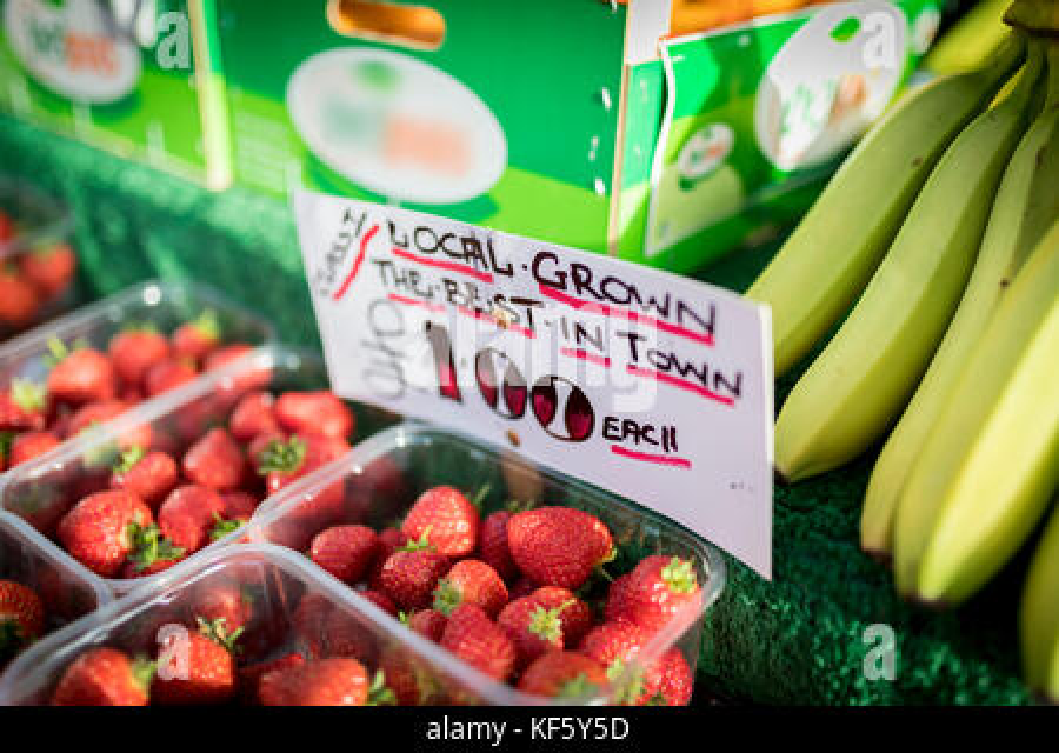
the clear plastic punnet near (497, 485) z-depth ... 51cm
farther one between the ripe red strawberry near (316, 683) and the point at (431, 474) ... the point at (431, 474)
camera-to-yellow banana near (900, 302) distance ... 42cm
